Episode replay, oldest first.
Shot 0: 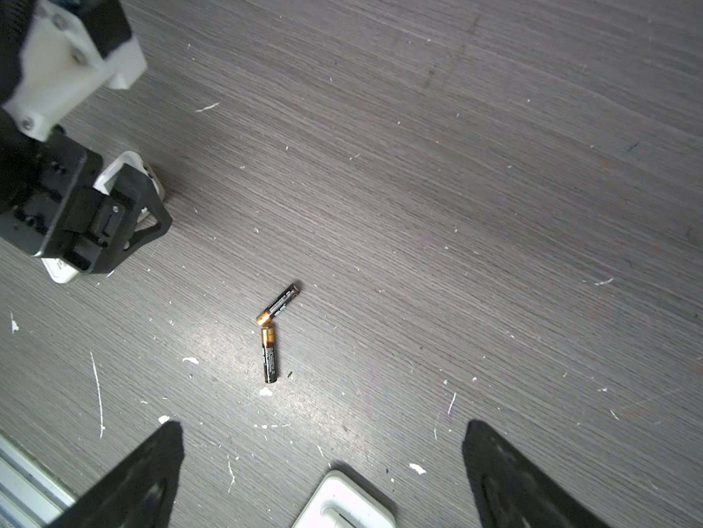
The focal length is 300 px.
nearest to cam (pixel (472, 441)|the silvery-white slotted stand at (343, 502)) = pixel (472, 441)
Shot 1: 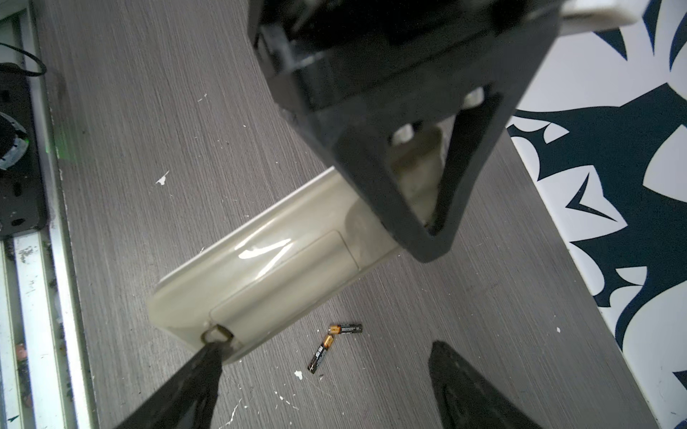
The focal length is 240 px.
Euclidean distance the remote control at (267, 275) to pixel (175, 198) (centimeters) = 28
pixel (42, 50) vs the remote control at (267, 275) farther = pixel (42, 50)
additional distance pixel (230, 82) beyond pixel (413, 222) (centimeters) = 28
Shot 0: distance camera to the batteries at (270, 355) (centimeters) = 24
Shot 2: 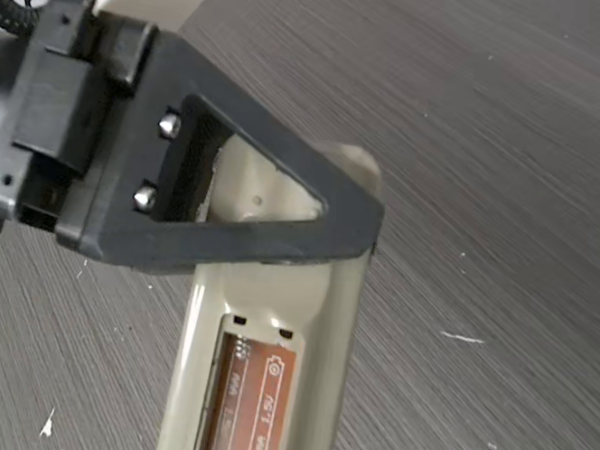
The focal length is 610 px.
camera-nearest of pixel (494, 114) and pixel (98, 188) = pixel (98, 188)
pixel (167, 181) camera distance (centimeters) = 18
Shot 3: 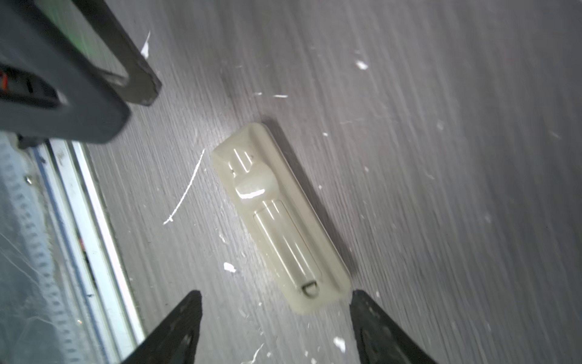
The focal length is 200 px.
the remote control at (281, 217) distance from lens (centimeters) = 14
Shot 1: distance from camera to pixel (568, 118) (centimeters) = 43
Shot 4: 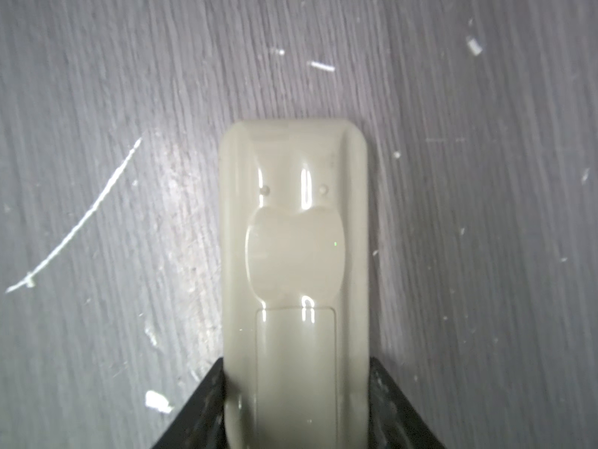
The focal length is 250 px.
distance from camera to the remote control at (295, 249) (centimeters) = 8
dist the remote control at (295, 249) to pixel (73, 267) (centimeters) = 9
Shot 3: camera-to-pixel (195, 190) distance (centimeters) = 18
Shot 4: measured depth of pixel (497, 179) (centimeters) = 10
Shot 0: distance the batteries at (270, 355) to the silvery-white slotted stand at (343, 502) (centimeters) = 12
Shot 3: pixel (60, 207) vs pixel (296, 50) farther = pixel (60, 207)
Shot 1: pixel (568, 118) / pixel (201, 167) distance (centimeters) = 61
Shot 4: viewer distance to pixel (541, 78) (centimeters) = 10
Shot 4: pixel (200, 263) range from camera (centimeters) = 10
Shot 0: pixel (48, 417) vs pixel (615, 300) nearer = pixel (615, 300)
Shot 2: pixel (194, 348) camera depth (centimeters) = 18
